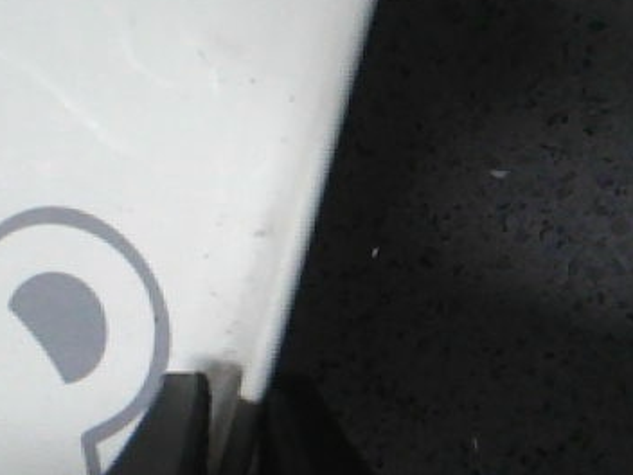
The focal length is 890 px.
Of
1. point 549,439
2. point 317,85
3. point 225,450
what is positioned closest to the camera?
point 225,450

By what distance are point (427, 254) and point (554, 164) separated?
2.8cm

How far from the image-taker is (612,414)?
0.167 metres

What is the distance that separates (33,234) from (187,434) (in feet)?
0.212

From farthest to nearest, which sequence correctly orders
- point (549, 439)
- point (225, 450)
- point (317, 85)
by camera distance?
1. point (549, 439)
2. point (317, 85)
3. point (225, 450)

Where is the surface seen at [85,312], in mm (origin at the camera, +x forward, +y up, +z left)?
(144, -12, 38)

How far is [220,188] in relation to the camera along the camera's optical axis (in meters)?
0.139

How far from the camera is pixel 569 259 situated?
6.63 inches

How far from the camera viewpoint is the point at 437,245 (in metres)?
0.174

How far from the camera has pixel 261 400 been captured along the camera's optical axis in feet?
0.352

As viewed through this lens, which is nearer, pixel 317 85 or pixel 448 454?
pixel 317 85

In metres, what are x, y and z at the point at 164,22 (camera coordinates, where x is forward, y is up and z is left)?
(0.138, 0.034, 0.024)

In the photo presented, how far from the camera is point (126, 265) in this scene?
0.142 m

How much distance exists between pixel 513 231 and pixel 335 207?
3.4cm

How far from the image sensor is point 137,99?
142mm

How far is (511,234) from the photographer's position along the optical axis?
171mm

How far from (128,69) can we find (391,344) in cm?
7.4

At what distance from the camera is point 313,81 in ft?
0.435

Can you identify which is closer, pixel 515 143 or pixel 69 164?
pixel 69 164

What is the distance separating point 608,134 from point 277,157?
6.7 centimetres

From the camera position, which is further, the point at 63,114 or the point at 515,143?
the point at 515,143

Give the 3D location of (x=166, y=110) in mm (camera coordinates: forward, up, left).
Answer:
(141, 20, 24)

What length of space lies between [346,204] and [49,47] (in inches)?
2.57
